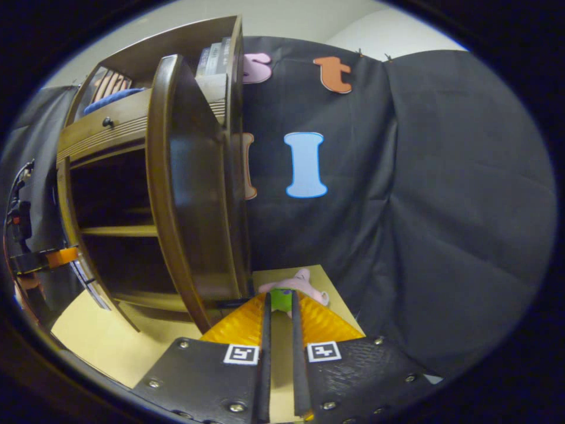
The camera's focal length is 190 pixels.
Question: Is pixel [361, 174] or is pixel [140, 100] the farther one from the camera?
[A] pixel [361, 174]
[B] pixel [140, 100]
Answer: A

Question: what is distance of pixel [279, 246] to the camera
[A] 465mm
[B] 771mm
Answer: B

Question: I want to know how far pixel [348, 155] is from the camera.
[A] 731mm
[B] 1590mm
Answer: A

